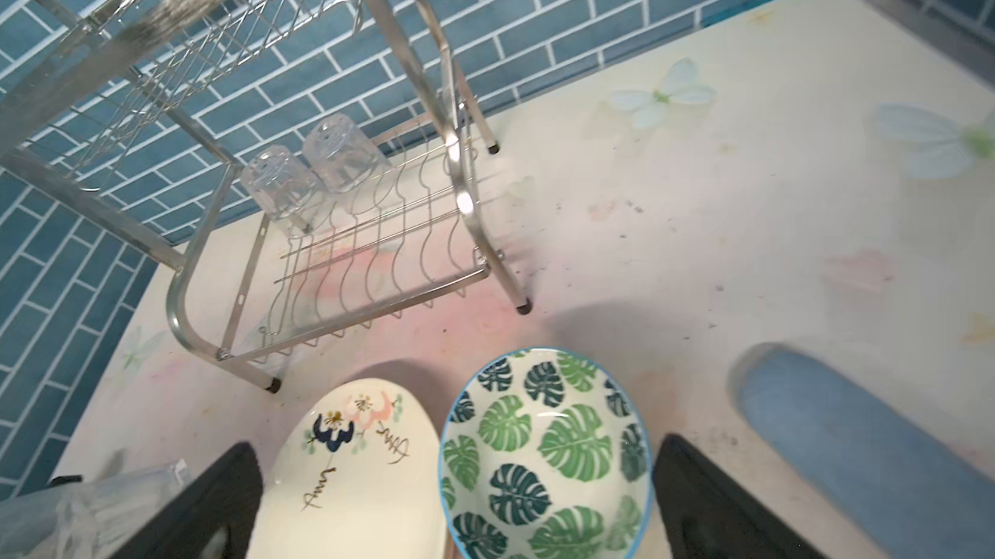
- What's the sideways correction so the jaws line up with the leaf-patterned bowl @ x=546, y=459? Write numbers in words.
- right seven centimetres
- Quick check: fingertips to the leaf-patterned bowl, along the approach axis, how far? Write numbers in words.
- twelve centimetres
